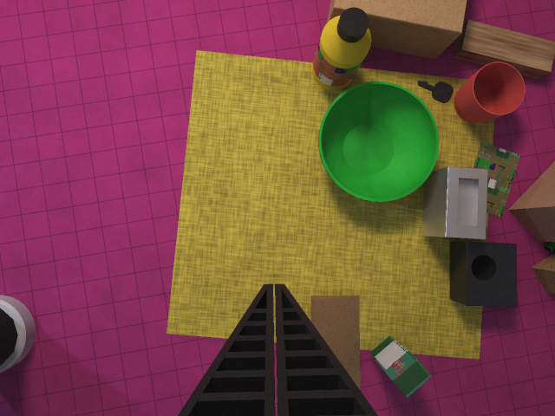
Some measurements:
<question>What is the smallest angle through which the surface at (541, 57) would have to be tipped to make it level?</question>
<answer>0°</answer>
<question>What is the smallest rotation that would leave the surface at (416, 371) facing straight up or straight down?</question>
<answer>0°</answer>
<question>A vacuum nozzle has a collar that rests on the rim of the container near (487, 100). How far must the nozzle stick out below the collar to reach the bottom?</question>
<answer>51 mm</answer>
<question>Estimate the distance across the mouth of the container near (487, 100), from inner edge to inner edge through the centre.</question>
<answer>61 mm</answer>
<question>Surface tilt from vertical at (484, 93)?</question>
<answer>89°</answer>
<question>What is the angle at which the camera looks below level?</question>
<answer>86°</answer>
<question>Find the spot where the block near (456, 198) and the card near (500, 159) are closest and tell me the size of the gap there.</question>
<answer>6 mm</answer>
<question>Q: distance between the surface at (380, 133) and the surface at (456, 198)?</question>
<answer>126 mm</answer>
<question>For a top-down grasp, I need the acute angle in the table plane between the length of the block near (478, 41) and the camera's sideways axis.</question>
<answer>13°</answer>
